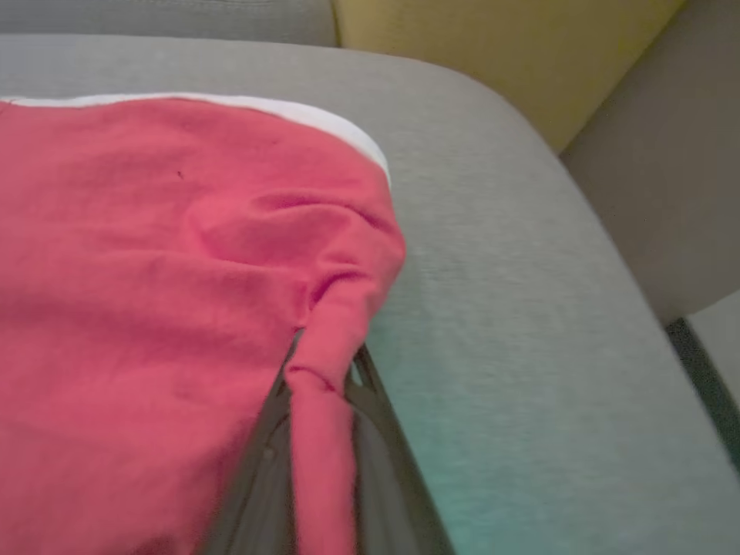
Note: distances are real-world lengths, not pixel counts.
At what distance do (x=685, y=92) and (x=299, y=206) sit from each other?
0.463 m

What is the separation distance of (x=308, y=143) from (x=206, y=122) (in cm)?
5.0

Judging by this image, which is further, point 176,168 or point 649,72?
point 649,72

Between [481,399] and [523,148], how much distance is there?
191 mm

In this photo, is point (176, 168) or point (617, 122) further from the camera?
point (617, 122)

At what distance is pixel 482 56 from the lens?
1.264 ft

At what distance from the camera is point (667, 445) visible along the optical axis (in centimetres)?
16.4

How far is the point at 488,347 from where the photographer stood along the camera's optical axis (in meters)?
0.166

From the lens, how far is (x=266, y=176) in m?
0.168

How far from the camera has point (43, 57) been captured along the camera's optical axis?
20.5 centimetres

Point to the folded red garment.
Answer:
(99, 293)

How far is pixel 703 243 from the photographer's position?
0.416 m

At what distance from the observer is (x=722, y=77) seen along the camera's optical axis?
38.9 cm

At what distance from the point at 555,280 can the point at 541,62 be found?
30.2cm

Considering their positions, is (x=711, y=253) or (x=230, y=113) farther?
(x=711, y=253)

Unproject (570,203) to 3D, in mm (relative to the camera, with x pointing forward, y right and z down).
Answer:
(252, 121, -44)

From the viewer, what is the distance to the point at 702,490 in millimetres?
157

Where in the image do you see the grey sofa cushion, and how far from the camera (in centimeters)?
(507, 255), 20.2 centimeters

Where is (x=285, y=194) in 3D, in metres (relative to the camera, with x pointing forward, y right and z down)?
(0.149, -0.033, -0.032)
